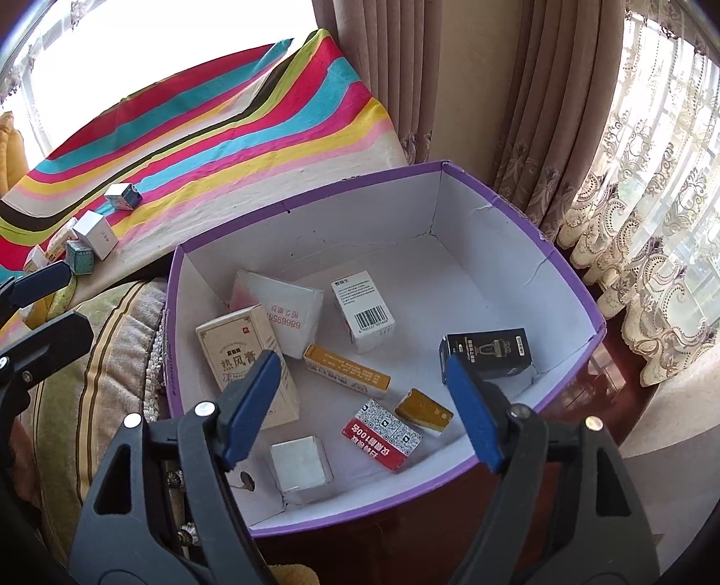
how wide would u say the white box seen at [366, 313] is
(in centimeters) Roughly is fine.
4 centimeters
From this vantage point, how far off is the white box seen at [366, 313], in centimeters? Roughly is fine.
25 centimeters
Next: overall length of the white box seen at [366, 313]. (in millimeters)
73 millimeters
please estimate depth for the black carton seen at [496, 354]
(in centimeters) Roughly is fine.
22 centimeters
